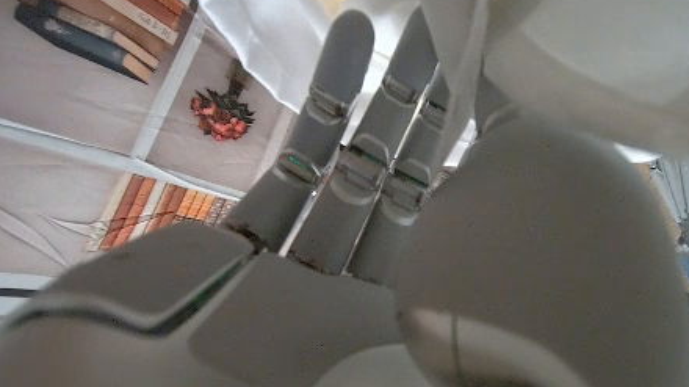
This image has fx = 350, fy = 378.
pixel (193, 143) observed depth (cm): 54.5
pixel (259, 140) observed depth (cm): 61.8
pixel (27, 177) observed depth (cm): 43.9
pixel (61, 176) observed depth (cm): 45.9
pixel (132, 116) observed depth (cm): 48.3
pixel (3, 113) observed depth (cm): 41.1
